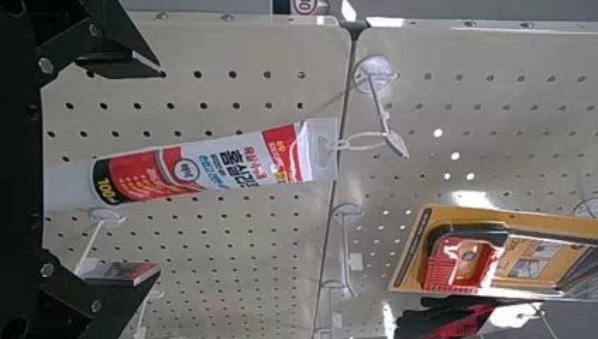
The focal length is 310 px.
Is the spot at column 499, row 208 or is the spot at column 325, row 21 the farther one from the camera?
the spot at column 499, row 208
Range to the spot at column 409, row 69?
26.2 cm
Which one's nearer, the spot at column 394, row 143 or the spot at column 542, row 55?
the spot at column 394, row 143
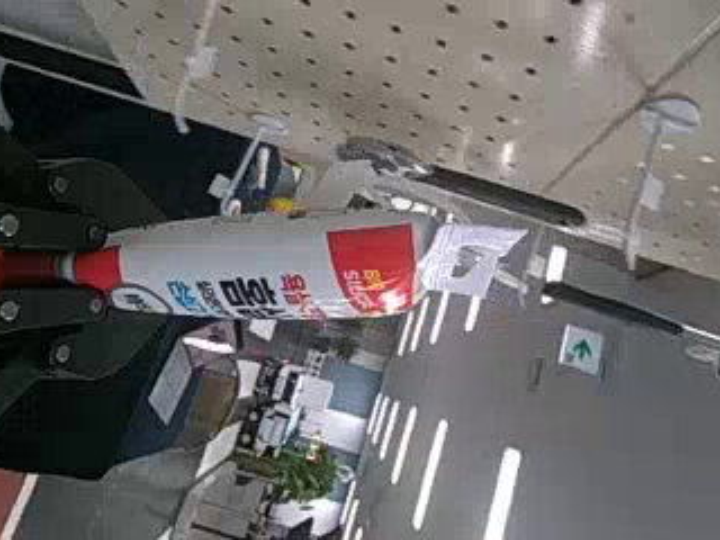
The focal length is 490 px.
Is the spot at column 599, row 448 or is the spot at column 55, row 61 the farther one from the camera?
the spot at column 599, row 448
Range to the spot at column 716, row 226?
40.3 cm
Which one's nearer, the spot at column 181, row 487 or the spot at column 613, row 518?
the spot at column 613, row 518
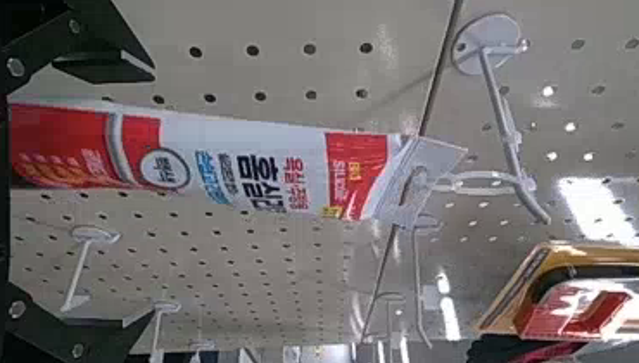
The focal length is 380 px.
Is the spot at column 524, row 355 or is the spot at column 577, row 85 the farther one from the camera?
the spot at column 524, row 355
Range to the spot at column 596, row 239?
36.5 cm
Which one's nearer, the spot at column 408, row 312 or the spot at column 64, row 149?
the spot at column 64, row 149
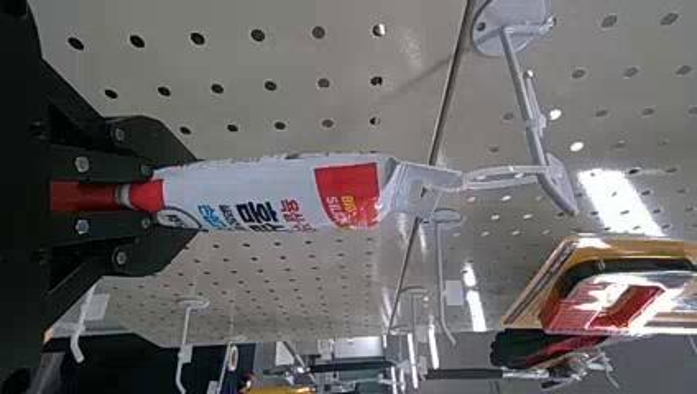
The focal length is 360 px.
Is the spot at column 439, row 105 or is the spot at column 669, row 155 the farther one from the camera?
the spot at column 669, row 155
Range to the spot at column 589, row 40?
17.8 cm
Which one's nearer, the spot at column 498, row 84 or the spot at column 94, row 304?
the spot at column 498, row 84
